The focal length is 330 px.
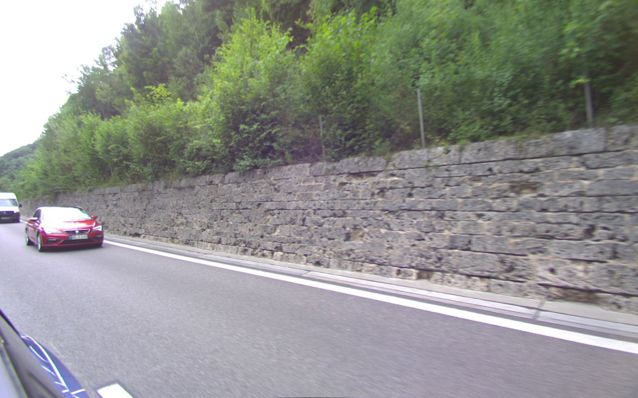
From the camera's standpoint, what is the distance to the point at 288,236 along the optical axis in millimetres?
7949

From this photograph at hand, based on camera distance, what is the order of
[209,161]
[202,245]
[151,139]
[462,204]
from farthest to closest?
[151,139], [209,161], [202,245], [462,204]

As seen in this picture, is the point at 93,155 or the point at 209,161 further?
the point at 93,155

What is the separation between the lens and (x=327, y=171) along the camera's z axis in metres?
7.69

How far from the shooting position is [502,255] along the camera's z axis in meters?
4.97

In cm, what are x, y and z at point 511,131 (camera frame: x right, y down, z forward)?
(349, -114, 586)

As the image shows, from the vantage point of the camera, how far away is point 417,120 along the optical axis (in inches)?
274

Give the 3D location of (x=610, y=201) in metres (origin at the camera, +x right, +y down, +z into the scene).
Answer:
(3.90, 0.05, 4.36)

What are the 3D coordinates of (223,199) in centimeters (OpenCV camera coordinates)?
(-279, 5, 1021)

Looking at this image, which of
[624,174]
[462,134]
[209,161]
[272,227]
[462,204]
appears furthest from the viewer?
[209,161]

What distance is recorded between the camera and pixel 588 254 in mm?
4329

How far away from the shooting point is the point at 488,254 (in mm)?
5070

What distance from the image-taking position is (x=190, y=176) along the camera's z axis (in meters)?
11.9

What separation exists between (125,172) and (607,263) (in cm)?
1814

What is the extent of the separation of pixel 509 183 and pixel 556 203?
69 cm

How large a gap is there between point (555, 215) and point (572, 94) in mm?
1997

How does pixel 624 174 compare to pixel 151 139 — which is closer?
pixel 624 174

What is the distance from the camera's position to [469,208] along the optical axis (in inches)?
214

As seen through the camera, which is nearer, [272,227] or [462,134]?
[462,134]

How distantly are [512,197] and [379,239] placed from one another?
2.32 meters

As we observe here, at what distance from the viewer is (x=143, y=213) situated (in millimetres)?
13901

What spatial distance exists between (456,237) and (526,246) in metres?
0.97

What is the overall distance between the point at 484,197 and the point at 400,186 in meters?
1.54
